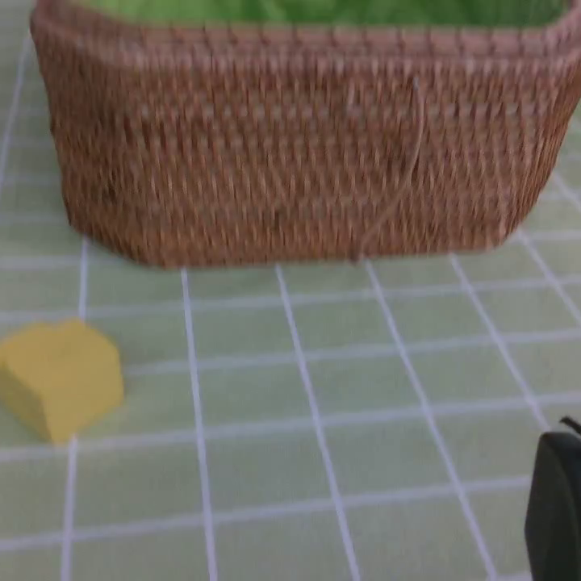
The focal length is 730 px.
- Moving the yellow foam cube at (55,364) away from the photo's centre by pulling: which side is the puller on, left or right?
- Left
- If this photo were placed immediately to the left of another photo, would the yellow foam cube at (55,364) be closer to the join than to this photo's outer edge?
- No
